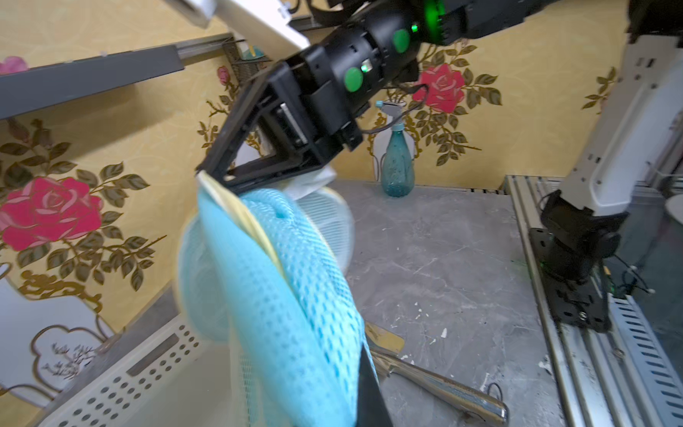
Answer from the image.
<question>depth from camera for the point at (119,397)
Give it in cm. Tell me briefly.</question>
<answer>36.5 cm from the camera.</answer>
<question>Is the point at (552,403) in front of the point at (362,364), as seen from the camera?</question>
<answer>Nope.</answer>
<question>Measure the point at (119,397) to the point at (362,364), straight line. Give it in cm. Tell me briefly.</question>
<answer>About 47.4 cm.</answer>
